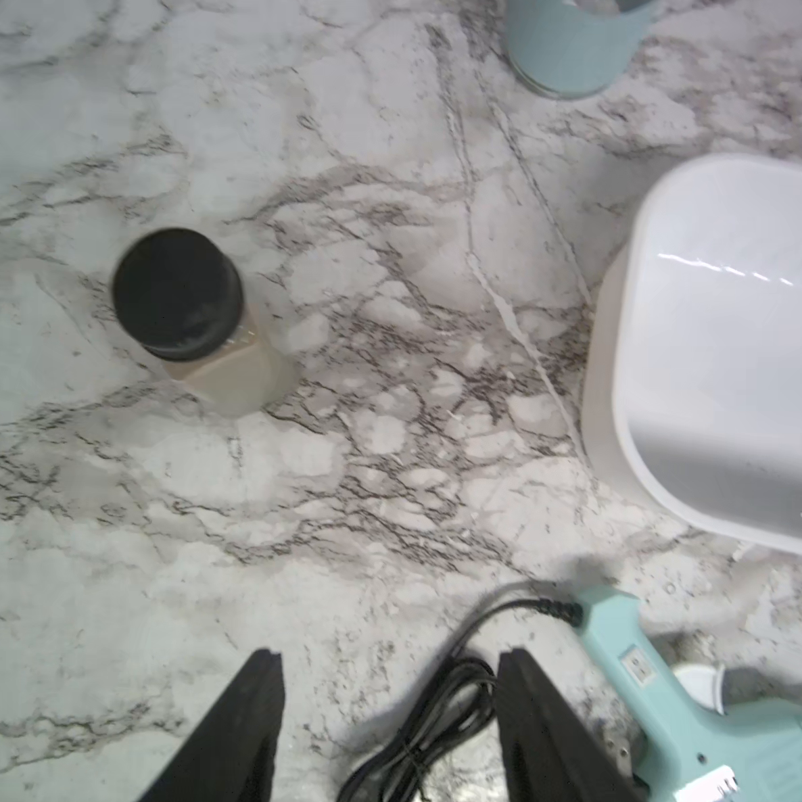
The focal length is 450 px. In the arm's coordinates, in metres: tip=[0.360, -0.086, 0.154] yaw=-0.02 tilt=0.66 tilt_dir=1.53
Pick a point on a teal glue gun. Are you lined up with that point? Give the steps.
Teal glue gun: at (752, 759)
Going straight down, the gripper lands at: (376, 570)
Gap right in the picture ≈ 0.172 m
Gap up in the picture ≈ -0.075 m
Picture right, in the arm's axes = (cos(yaw), sin(yaw)) = (cos(-0.02), sin(-0.02)) = (1.000, -0.020)
Picture up, in the arm's axes = (-sin(yaw), cos(yaw)) = (0.020, 1.000)
Move = gap right × picture right + gap up × picture up = 0.172 × (1.000, -0.020) + (-0.075) × (0.020, 1.000) = (0.170, -0.078) m
New position = tip + move = (0.360, -0.086) + (0.170, -0.078) = (0.530, -0.164) m
Distance to move = √(0.170² + (-0.078)²) = 0.187 m
Lined up (within 0.02 m)? 0.187 ≥ 0.02, so no
